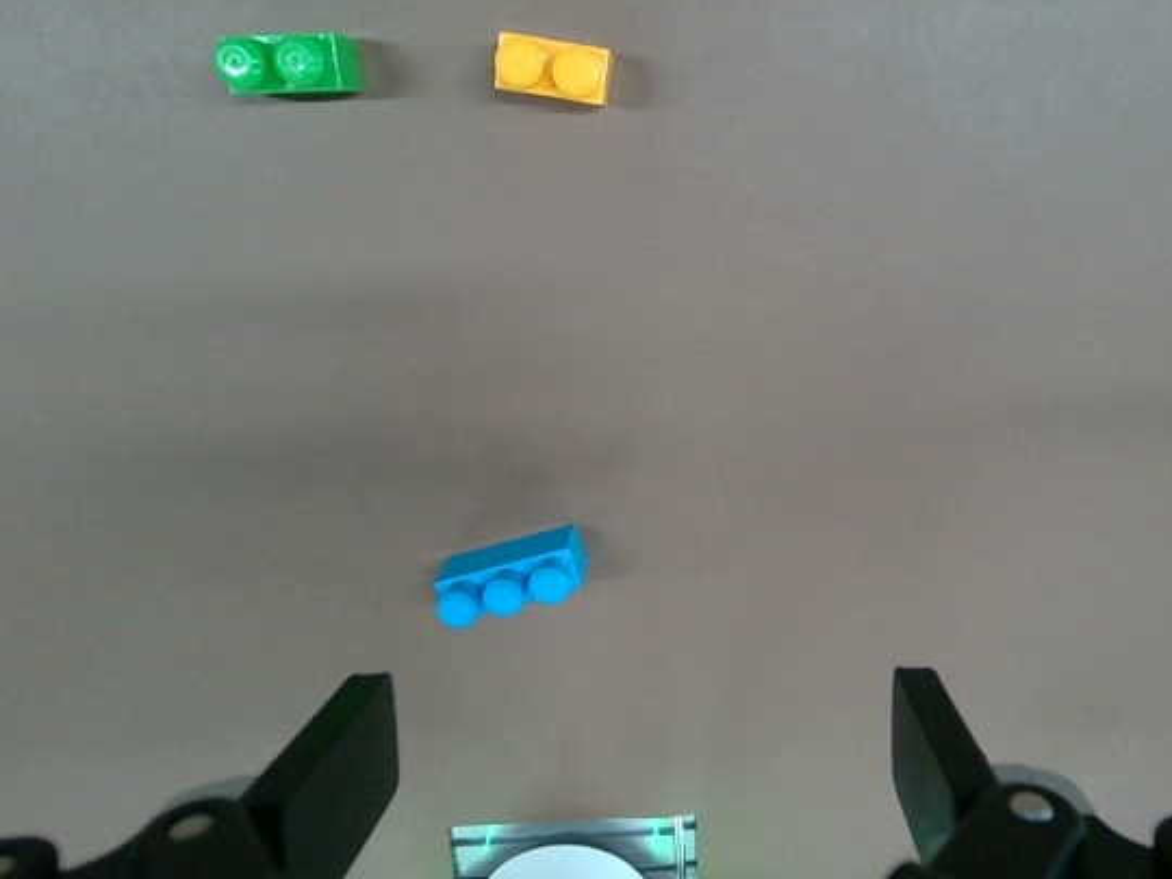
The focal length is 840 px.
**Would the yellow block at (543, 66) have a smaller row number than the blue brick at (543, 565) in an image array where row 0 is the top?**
yes

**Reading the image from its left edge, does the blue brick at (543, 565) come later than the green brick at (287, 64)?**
yes

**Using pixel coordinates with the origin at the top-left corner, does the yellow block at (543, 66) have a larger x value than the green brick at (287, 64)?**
yes

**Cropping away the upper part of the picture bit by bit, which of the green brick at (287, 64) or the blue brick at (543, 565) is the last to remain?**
the blue brick

